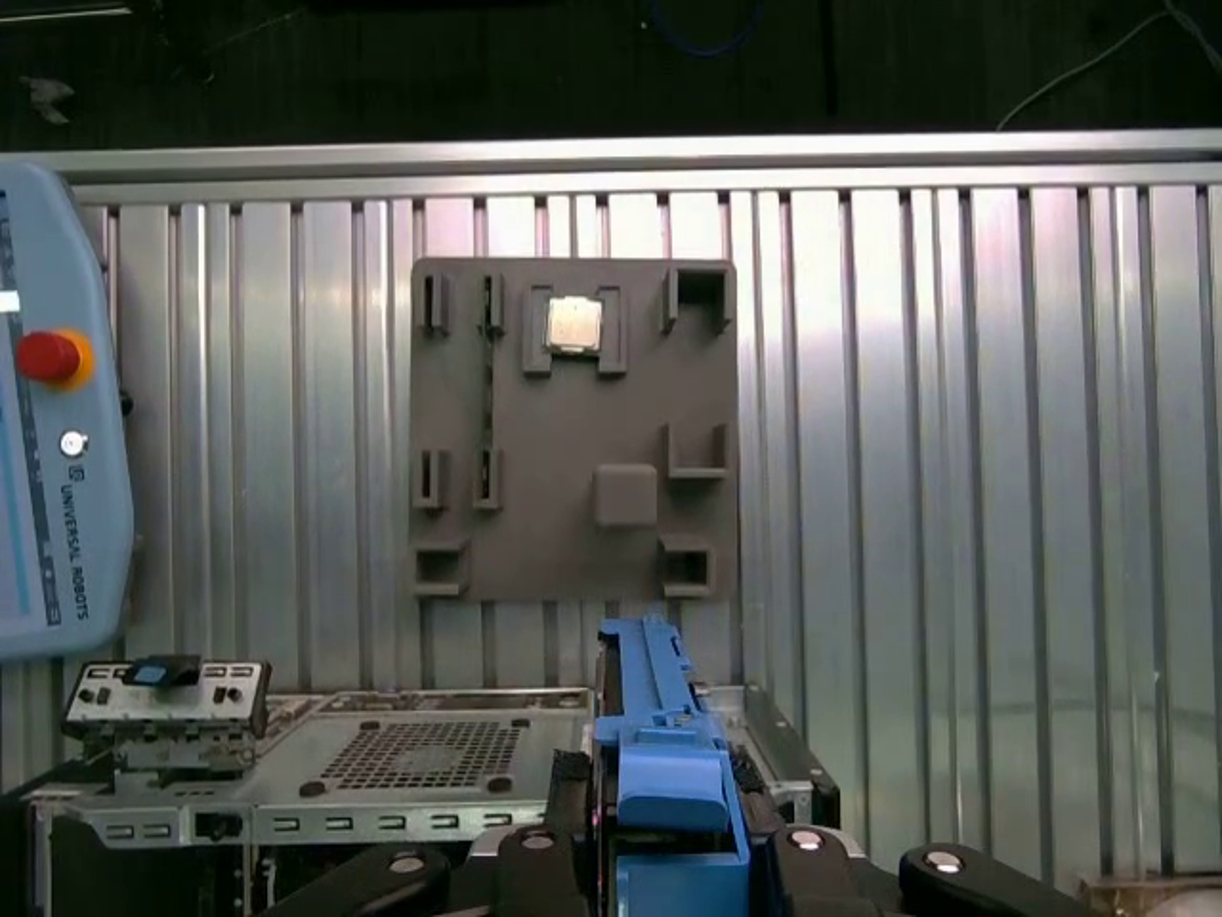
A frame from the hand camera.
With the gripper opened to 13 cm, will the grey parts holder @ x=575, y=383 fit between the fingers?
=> nope
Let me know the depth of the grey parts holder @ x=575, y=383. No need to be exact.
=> 47 cm
